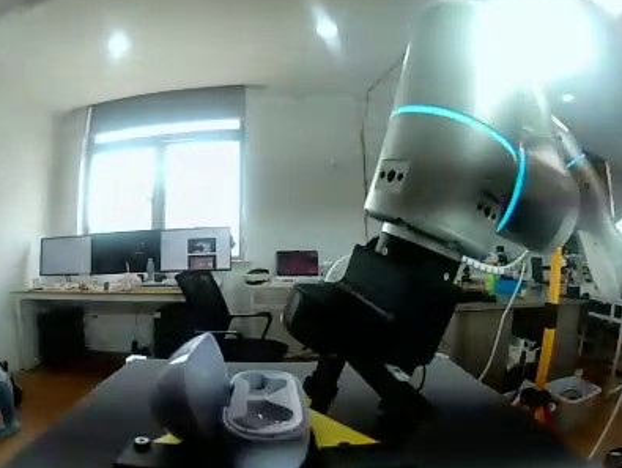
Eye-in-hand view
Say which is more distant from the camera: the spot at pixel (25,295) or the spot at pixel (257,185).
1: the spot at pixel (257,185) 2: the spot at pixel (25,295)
1

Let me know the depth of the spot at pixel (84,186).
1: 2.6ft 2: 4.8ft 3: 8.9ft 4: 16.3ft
3

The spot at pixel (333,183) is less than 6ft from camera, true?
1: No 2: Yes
1

